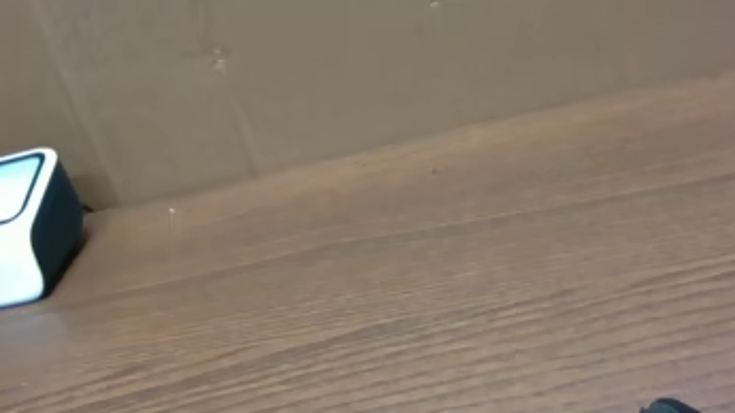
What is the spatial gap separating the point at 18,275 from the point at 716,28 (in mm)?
599

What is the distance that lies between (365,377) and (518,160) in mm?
244

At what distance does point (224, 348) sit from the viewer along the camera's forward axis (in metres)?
0.429

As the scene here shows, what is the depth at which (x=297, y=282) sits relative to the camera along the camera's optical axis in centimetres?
47.6

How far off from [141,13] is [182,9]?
3.7cm

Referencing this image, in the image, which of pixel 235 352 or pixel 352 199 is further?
pixel 352 199

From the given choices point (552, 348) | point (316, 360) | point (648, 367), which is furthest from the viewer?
point (316, 360)

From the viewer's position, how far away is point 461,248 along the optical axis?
0.463 metres

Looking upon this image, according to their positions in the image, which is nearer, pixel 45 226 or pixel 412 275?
pixel 412 275

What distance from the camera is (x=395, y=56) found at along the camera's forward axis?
0.598 meters

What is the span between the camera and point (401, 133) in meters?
0.634

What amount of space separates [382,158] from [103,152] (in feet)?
0.891

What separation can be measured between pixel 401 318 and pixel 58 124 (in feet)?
1.357

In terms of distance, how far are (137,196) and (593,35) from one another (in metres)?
0.446

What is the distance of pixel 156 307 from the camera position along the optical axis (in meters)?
0.492

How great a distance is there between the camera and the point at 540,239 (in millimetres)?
449

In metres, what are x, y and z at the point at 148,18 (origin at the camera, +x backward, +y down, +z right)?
(-0.585, -0.165, -0.193)

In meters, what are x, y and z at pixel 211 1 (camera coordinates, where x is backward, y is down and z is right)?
(-0.577, -0.176, -0.134)

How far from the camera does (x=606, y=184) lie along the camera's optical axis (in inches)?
19.21

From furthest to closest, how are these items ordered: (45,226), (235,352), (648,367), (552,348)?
(45,226) > (235,352) > (552,348) > (648,367)

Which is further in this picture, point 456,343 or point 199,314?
point 199,314

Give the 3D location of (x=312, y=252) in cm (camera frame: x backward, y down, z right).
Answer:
(-50.5, 3.3, -4.2)

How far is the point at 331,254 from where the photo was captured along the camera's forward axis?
49.5 cm
